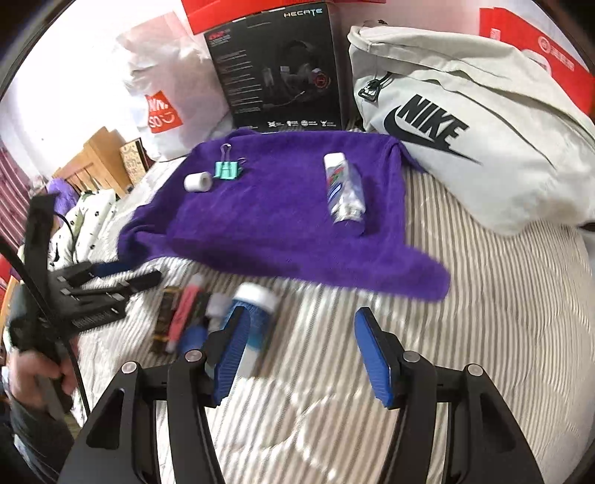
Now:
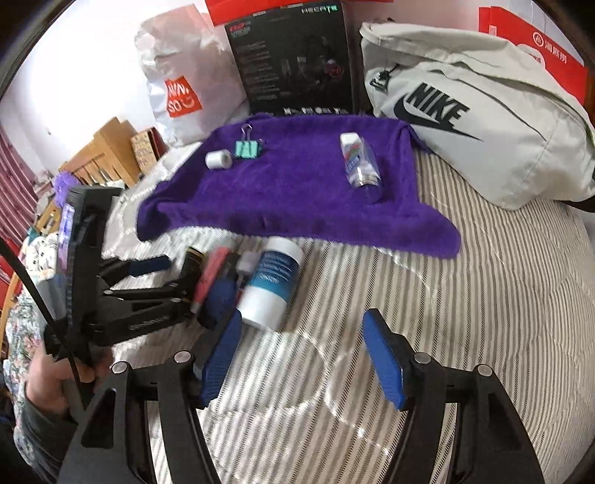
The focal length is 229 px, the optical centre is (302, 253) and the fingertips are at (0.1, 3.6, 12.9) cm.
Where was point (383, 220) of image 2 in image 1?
[363, 268]
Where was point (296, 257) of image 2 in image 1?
[270, 304]
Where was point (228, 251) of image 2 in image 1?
[201, 290]
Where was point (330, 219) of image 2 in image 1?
[309, 256]
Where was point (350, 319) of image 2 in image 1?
[324, 369]
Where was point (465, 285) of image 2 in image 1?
[451, 328]
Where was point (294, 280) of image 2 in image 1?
[268, 328]
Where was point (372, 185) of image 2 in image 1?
[354, 221]
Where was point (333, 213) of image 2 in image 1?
[312, 248]
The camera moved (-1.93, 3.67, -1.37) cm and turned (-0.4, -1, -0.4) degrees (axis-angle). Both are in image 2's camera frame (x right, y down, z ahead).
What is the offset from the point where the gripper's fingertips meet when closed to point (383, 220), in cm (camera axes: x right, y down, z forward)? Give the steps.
In image 1: (363, 268)
Lens distortion: small
Without the rotation = (363, 268) rotated by (0.4, 1, 0.4) degrees = (367, 267)
Disparity in y = 267 - 220 = 47 px
Pixels from centre = 267 - 253 = 14 px
Depth = (focal length * move down - pixels from centre * move ahead) / disparity = (229 * 3.67 - 14 * (-1.37)) / 47 = (840.43 - (-19.18)) / 47 = 859.61 / 47 = 18.3 cm
Right of the camera ≈ 6.8 cm
Down from the camera ≈ -2.7 cm
From the fingertips = (right, down, depth) - fingertips = (6.8, -2.7, 18.3) - (0.1, 3.6, 12.9) = (6.7, -6.3, 5.4) cm
Is that point where the fingertips would close? no
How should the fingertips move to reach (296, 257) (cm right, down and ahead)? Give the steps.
In image 1: (270, 304)
Lens distortion: small
Without the rotation = (270, 304) rotated by (0.4, 1, 0.4) degrees = (274, 302)
Disparity in y = 302 - 257 = 45 px
Pixels from centre = 302 - 253 = 49 px
Depth = (focal length * move down - pixels from centre * move ahead) / disparity = (229 * 3.67 - 49 * (-1.37)) / 45 = (840.43 - (-67.13)) / 45 = 907.56 / 45 = 20.2 cm
Right of the camera = (x - centre x) * depth / focal length = (296 - 302) * 20.2 / 229 = -0.5 cm
Down from the camera = (y - centre y) * depth / focal length = (257 - 253) * 20.2 / 229 = 0.4 cm
From the fingertips = (right, down, depth) - fingertips = (-0.5, 0.4, 20.2) - (0.1, 3.6, 12.9) = (-0.6, -3.2, 7.3) cm
Is that point where the fingertips would close? no
